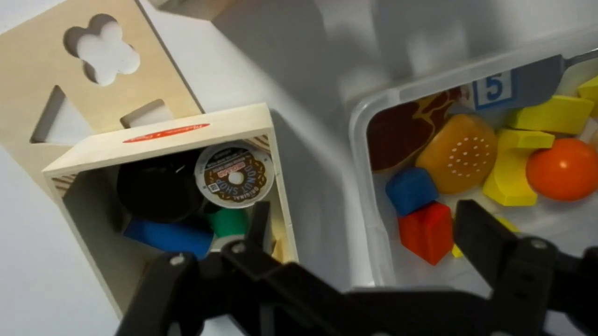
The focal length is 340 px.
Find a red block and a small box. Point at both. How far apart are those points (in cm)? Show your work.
Red block: at (426, 225), depth ≈ 27.6 cm
Small box: at (119, 257), depth ≈ 25.0 cm
Offset in the image plane ≈ 23.4 cm
Depth offset = 27.6 − 25.0 = 2.6 cm
Total distance = √(offset in the image plane² + depth offset²) = √(23.4² + 2.6²) = 23.5 cm
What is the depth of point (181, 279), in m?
0.098
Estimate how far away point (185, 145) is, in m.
0.196
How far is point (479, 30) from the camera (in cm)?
25.9
